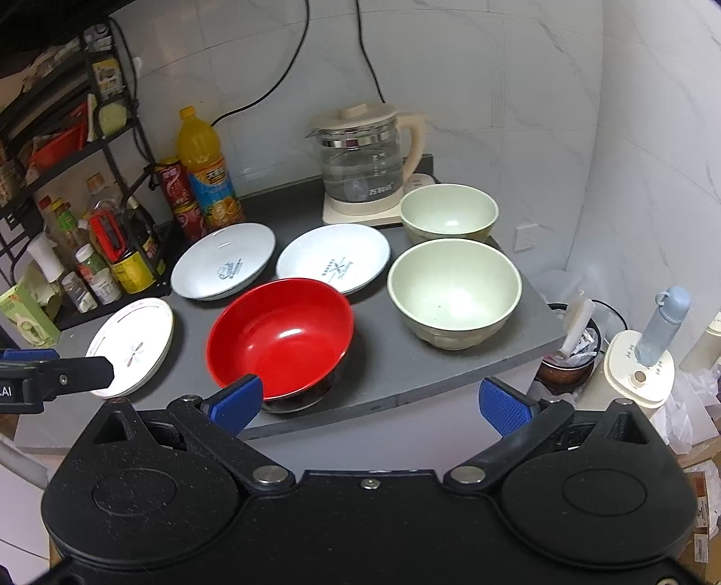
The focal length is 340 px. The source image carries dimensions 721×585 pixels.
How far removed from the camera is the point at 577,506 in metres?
0.041

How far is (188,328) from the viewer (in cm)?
47.2

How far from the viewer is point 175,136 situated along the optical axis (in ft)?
1.766

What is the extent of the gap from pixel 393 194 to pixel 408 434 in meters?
0.399

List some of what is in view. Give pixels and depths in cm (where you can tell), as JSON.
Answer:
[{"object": "glass kettle", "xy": [365, 158]}, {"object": "blue bottle", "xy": [649, 355], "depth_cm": 54.8}, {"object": "flat white plate", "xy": [133, 344], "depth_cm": 45.4}, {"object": "red bowl", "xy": [281, 337], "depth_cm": 40.6}]

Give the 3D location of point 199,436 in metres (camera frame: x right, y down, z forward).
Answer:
(-0.040, 0.032, 0.066)

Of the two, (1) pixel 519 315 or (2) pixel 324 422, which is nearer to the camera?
(2) pixel 324 422

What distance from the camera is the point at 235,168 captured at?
0.627 m

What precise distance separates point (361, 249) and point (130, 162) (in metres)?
0.539

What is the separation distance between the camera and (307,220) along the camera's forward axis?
63.8 cm

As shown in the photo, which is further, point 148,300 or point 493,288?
point 148,300

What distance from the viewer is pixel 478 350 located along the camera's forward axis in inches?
15.15

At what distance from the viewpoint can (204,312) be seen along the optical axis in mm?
493

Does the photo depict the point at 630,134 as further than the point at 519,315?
Yes

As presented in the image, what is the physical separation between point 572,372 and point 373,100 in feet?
2.596

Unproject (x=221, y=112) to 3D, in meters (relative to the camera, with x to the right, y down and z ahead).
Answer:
(-0.295, -0.367, 0.538)

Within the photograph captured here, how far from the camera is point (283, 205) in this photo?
695 millimetres

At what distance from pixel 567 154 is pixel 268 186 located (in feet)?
2.652
